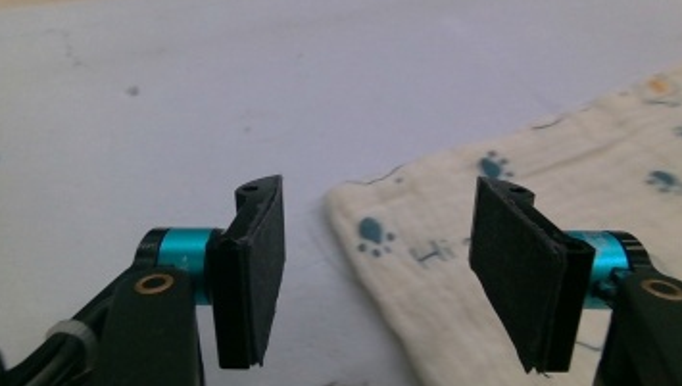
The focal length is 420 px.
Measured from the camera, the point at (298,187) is 165 mm away.
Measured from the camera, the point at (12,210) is 145 mm away.
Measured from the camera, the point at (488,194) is 97 mm away.
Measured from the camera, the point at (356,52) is 228 mm away.
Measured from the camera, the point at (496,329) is 136 mm away.
